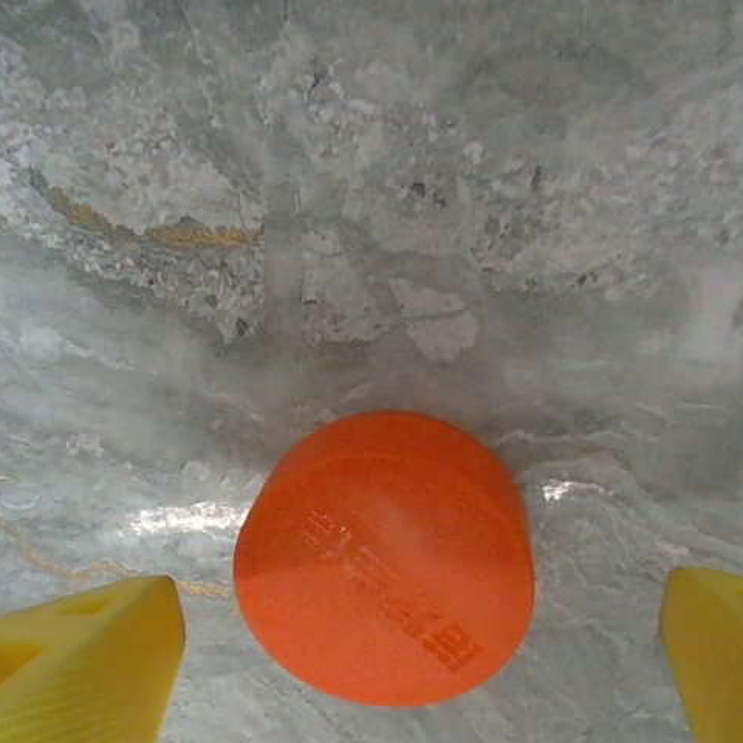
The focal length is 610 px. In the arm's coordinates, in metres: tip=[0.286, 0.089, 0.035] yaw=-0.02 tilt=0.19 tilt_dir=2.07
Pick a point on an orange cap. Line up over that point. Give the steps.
Orange cap: pixel (384, 564)
Going straight down, the gripper lands at: (424, 584)
Gap right in the picture ≈ -0.007 m
Gap up in the picture ≈ 0.004 m
Picture right, in the arm's axes = (cos(yaw), sin(yaw)) = (cos(-0.02), sin(-0.02)) = (1.000, -0.020)
Picture up, in the arm's axes = (-sin(yaw), cos(yaw)) = (0.020, 1.000)
Move = gap right · picture right + gap up · picture up = -0.007 · (1.000, -0.020) + 0.004 · (0.020, 1.000) = (-0.007, 0.004) m
New position = tip + move = (0.286, 0.089) + (-0.007, 0.004) = (0.279, 0.093) m
Length of the move = √((-0.007)² + 0.004²) = 0.008 m
Lined up already (within 0.02 m)? 0.008 < 0.02, so yes
